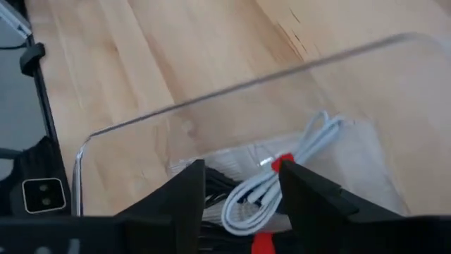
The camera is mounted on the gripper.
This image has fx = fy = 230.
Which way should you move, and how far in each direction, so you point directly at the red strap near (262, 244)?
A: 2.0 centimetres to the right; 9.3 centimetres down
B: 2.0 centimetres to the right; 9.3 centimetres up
A
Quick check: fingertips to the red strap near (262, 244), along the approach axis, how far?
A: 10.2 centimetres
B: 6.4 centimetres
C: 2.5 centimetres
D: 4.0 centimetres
D
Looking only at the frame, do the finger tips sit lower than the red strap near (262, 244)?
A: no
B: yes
A
